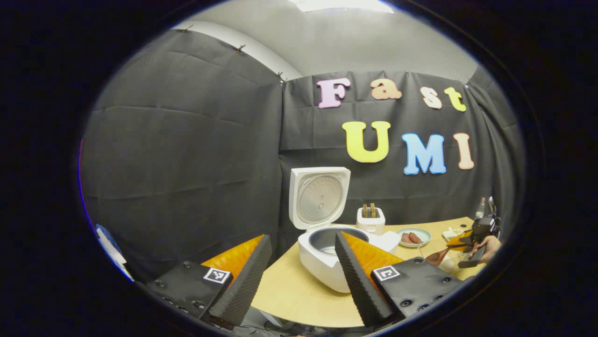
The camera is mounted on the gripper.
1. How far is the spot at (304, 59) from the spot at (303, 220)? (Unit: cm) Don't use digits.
three hundred ten centimetres
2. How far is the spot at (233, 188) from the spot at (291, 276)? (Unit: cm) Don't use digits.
sixty-four centimetres
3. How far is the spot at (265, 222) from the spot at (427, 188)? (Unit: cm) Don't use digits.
one hundred twenty-one centimetres
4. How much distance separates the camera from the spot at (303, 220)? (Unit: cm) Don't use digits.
fifty-six centimetres
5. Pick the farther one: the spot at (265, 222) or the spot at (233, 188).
the spot at (265, 222)
